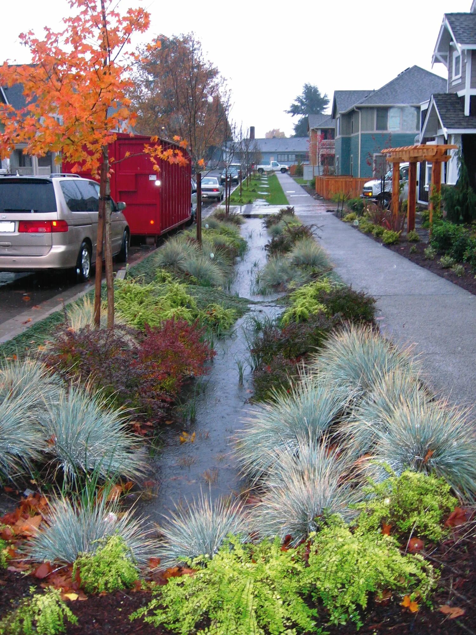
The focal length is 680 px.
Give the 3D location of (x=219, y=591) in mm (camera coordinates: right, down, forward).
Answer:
(-80, 1158, 2871)

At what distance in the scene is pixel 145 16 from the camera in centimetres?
644

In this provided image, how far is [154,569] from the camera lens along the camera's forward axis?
346 cm

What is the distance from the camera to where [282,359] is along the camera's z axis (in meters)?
6.27

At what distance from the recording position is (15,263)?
10.7 metres

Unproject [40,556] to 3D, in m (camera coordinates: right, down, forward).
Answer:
(-1.00, 1.21, 3.45)

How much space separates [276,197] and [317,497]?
128 ft

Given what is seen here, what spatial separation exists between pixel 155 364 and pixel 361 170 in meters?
47.1

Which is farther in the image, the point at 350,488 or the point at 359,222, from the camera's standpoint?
the point at 359,222

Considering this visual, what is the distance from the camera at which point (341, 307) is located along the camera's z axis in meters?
7.88

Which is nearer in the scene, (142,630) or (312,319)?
(142,630)

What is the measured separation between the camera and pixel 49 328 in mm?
7879

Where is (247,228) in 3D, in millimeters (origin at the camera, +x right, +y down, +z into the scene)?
(312, -3083, 23469)

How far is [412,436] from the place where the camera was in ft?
13.9

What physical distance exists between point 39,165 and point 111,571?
40.2 m

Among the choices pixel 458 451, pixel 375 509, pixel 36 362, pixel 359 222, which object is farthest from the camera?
pixel 359 222

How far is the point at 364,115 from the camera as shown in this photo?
49.1 m

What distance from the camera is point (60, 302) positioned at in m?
10.0

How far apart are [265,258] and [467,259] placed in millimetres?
4687

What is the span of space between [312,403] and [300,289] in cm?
457

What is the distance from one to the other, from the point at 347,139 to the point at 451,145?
132 ft

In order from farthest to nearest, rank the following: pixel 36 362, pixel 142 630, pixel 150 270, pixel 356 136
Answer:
pixel 356 136, pixel 150 270, pixel 36 362, pixel 142 630

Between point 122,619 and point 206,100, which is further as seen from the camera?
point 206,100
